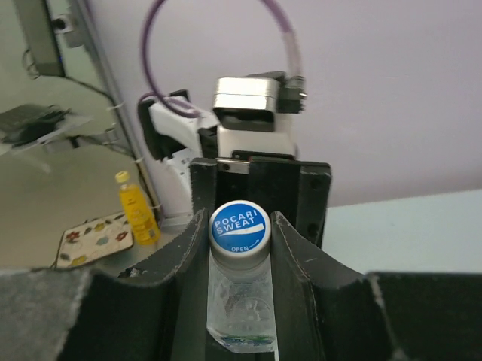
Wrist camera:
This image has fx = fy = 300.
If we want the white cap seen at [239, 225] and the slim bottle seen at [139, 216] less likely to touch, which way should the slim bottle seen at [139, 216] be nudged sideways in the picture, left or right?

Left

Sliding the slim bottle seen at [139, 216] straight sideways out of the frame, which way is the longer trip, right or left?

Right

Would the slim bottle seen at [139, 216] need a longer hook than the white cap seen at [239, 225] to pull it in to the camera?

Yes

If the two objects were actually the same size, which would look smaller in the image, the slim bottle seen at [139, 216] or the white cap seen at [239, 225]?

The slim bottle

